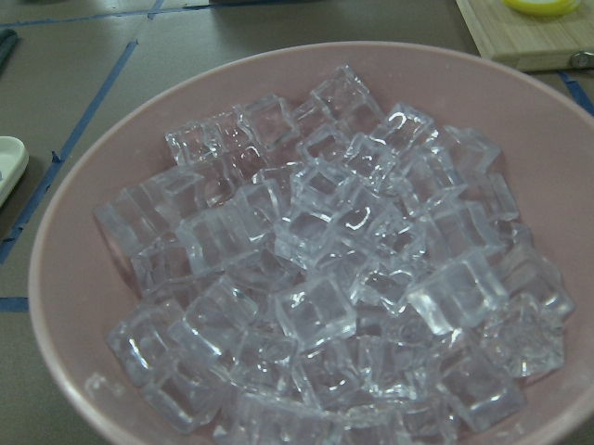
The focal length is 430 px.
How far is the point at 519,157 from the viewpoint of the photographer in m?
0.208

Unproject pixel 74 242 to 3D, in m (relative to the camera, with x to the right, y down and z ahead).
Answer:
(-0.089, 0.007, 0.173)

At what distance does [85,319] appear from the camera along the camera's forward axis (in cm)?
16.0

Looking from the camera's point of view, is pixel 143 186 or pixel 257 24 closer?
pixel 143 186

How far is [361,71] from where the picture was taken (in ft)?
0.788

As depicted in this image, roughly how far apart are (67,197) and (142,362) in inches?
2.88

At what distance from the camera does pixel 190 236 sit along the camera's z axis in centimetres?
19.9

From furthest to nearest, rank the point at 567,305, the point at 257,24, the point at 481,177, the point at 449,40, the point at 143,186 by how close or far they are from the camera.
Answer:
the point at 257,24
the point at 449,40
the point at 481,177
the point at 143,186
the point at 567,305

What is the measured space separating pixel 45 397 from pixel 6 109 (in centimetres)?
31.0

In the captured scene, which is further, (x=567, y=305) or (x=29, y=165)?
(x=29, y=165)

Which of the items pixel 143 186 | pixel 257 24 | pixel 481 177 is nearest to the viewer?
pixel 143 186

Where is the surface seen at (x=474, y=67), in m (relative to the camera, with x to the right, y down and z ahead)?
(0.089, -0.080, 0.218)

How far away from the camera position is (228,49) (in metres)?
0.434

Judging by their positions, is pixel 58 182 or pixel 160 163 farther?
pixel 58 182

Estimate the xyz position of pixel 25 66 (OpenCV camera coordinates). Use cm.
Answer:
(-29.3, -17.1, 46.2)

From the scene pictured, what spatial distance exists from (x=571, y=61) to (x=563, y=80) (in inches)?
0.64

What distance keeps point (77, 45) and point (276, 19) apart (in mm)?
224

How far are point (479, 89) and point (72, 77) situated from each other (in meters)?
0.392

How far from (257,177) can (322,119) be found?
0.168 ft

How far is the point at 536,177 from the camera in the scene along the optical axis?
0.197 m

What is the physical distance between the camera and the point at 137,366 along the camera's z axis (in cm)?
16.0

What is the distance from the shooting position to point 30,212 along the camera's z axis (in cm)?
30.9

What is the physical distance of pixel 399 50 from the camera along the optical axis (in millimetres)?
232
